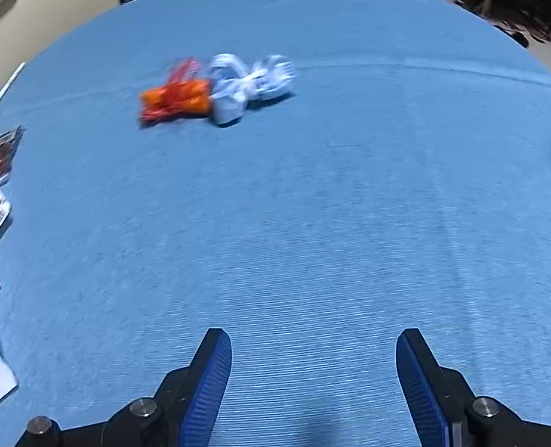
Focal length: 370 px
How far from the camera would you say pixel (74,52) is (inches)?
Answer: It's 19.3 in away.
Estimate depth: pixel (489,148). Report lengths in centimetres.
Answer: Looks like 28.1 cm.
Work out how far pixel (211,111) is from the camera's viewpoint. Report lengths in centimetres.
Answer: Looks like 32.5 cm.
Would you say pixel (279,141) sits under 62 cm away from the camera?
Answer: yes
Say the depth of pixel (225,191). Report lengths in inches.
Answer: Maybe 10.8 in.
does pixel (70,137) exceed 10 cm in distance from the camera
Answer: yes
